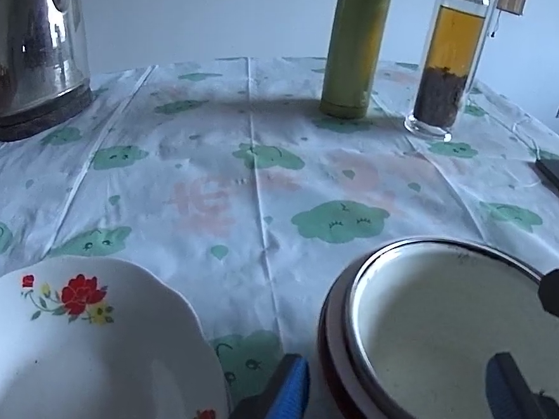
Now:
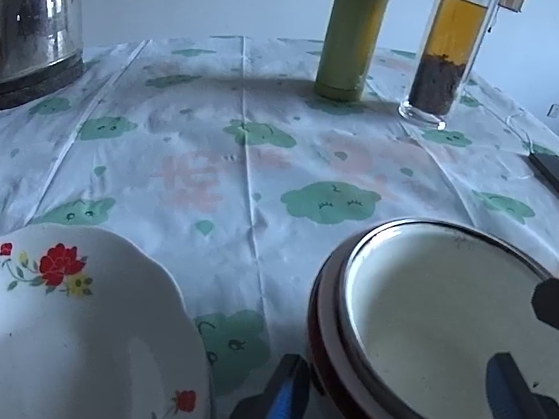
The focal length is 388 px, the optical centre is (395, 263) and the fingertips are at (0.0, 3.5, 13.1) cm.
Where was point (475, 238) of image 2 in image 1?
[478, 254]
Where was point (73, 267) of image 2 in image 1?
[94, 297]
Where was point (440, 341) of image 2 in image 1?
[447, 355]
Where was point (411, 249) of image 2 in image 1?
[414, 268]
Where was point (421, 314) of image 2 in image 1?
[428, 329]
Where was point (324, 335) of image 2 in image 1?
[332, 351]
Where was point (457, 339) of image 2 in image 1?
[463, 352]
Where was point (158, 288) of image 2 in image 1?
[176, 314]
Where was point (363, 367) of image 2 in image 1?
[369, 382]
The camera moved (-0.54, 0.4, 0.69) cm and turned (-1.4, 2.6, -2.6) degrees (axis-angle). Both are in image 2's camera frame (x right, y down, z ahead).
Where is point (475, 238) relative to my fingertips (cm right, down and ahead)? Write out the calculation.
Match in image 1: (478, 254)
Lens distortion: small
Corrected for the turn = (478, 254) rotated by (1.4, -2.6, 2.6) degrees = (460, 248)
Disparity in x = 460 - 475 = -15 px
Pixels from centre = 460 - 395 = 65 px
Depth = (focal length · move right - pixels from centre · move ahead) / disparity = (388 · (-0.54) - 65 · 0.69) / (-15) = (-209.52 - 44.85) / (-15) = -254.37 / (-15) = 17.0 cm
Right of the camera = (x - centre x) · depth / focal length = (475 - 395) · 17.0 / 388 = 3.5 cm
Down from the camera = (y - centre y) · depth / focal length = (238 - 263) · 17.0 / 388 = -1.1 cm
Offset = (right, down, depth) - fingertips = (3.5, -1.1, 17.0) - (0.0, 3.5, 13.1) = (3.5, -4.6, 3.9) cm
Would the fingertips close on that exact spot? no
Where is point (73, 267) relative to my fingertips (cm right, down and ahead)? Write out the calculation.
Match in image 1: (94, 297)
Lens distortion: too large to triangulate
Depth by eye ≈ 13.5 cm
Right of the camera ≈ -15.0 cm
Down from the camera ≈ 0.2 cm
Offset = (right, down, depth) - fingertips = (-15.0, 0.2, 13.5) - (0.0, 3.5, 13.1) = (-15.0, -3.3, 0.4) cm
Would the fingertips close on that exact spot? no
